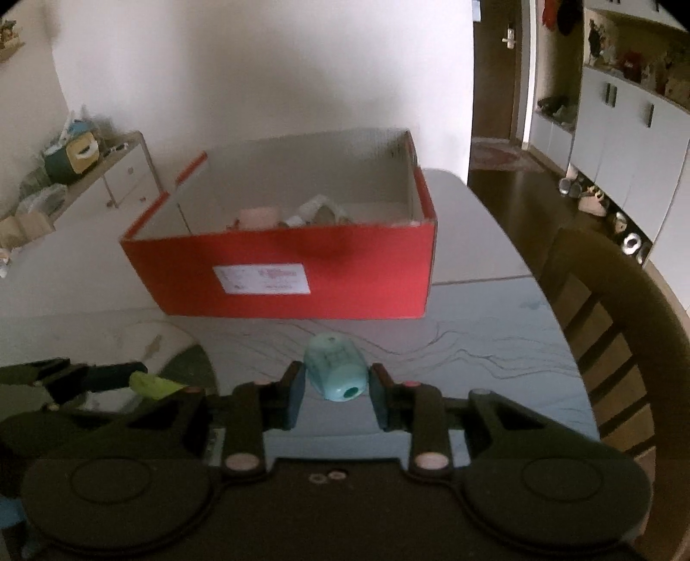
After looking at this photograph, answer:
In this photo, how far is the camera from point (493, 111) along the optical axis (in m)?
2.310

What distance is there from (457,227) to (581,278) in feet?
0.638

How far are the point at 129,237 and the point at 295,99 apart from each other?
968 mm

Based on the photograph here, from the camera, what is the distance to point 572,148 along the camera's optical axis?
5.641 ft

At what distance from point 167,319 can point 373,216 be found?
0.281 metres

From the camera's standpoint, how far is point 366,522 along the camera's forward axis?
4.2 cm

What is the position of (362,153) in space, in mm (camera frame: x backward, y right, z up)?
(-383, 32, 177)

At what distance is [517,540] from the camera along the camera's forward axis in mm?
33

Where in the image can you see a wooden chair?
(621,328)

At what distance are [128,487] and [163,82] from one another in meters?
1.322

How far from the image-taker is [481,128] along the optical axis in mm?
2438

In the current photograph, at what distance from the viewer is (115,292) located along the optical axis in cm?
37.4

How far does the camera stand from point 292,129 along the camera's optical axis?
3.521 feet

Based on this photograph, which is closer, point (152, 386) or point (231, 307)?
point (152, 386)

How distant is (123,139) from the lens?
98.3 cm

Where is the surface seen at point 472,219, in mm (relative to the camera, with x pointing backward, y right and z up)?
(-391, 179, 97)

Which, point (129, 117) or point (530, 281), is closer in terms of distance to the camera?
point (530, 281)

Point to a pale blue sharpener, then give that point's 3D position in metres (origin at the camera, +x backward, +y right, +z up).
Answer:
(335, 373), at (-0.137, 0.000, -0.035)

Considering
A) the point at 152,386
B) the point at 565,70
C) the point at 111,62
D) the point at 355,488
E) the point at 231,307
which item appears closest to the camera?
the point at 355,488
